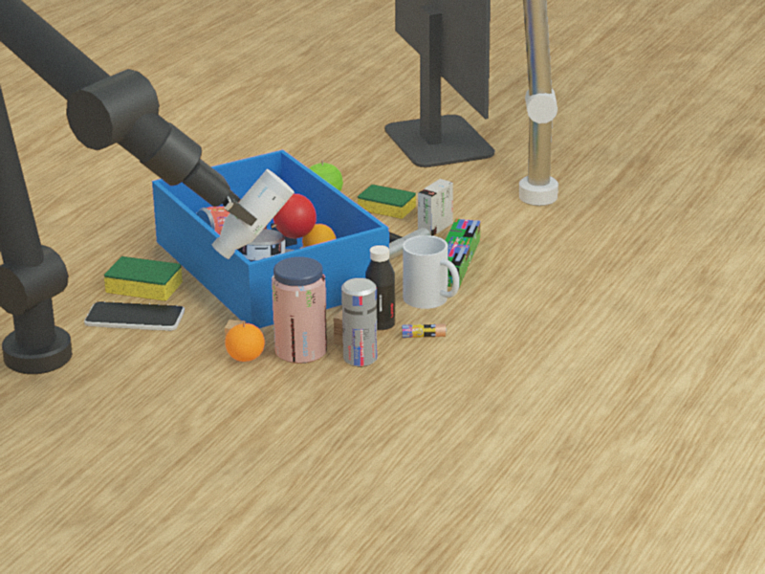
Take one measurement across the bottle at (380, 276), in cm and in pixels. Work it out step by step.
Physical span ≈ 14.0 cm
Endpoints: (380, 246), (380, 329)
Span in the image = 329 − 246 = 83 px
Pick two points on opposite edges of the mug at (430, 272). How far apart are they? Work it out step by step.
Physical span ≈ 12.0 cm
Endpoints: (430, 236), (430, 307)
Span in the image = 307 − 236 = 71 px
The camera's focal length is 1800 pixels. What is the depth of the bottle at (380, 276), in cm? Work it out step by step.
Depth = focal length × physical span / span in the image = 1800 × 14.0 / 83 = 303.6 cm
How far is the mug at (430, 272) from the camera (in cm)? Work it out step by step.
Depth = focal length × physical span / span in the image = 1800 × 12.0 / 71 = 304.2 cm
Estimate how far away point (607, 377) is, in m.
2.79
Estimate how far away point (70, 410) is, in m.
2.72
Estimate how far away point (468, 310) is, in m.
2.98
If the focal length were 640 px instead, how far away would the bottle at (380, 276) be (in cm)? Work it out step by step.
Depth = focal length × physical span / span in the image = 640 × 14.0 / 83 = 108.0 cm
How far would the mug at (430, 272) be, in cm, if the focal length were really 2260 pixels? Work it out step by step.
Depth = focal length × physical span / span in the image = 2260 × 12.0 / 71 = 382.0 cm
